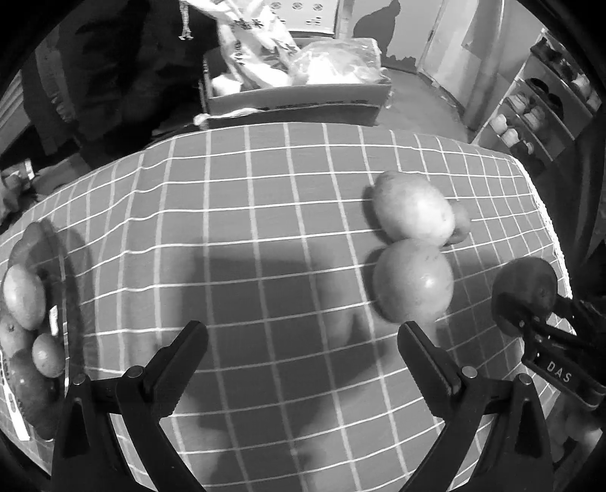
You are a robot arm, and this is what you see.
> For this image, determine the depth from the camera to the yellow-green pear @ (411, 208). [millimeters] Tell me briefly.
Maybe 158 mm.
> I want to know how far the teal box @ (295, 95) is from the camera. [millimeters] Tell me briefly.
Roughly 321 mm.
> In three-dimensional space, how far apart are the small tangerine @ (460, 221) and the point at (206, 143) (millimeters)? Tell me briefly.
About 263 mm, straight-line.
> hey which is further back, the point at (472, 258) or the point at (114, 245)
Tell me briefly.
the point at (472, 258)
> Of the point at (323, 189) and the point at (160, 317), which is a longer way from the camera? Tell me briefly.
The point at (323, 189) is further.
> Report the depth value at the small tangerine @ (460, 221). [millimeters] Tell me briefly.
Estimated at 181 mm.
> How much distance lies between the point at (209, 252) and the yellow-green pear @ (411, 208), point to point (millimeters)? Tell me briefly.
About 159 mm.
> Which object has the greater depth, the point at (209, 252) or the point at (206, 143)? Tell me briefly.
the point at (206, 143)
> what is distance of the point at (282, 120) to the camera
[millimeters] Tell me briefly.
Looks like 363 mm.
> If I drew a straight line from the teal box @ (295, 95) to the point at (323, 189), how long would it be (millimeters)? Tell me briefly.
Estimated: 233 mm.
